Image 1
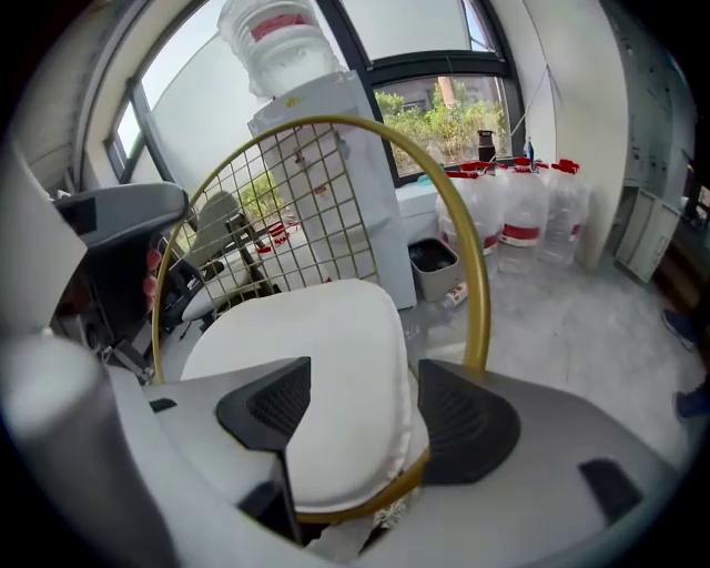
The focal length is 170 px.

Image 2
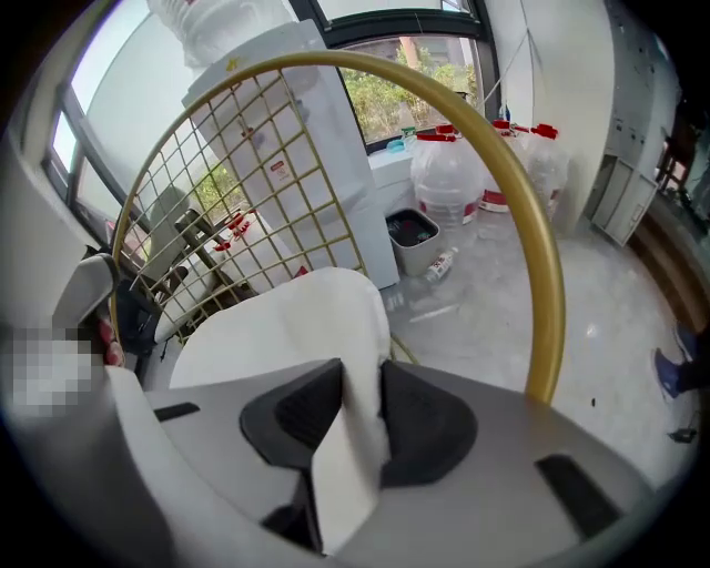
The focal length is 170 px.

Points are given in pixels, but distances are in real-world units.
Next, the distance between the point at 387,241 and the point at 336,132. 0.336 metres
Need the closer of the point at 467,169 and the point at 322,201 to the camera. the point at 322,201
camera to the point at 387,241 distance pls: 0.522 metres
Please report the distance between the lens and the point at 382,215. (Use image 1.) 0.450 metres
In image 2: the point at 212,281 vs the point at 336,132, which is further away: the point at 212,281
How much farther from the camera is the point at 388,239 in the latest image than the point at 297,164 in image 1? 0.152 metres
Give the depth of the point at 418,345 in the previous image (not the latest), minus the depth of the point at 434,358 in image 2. 0.098 metres
